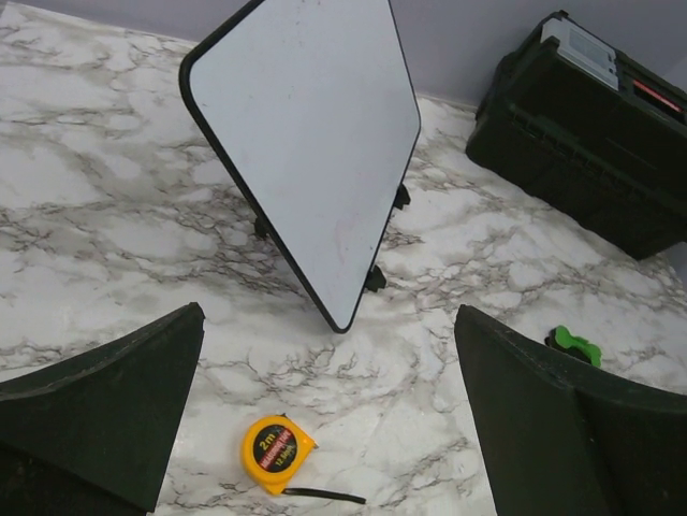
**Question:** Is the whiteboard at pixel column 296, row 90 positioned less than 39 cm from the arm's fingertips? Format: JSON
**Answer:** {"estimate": true}

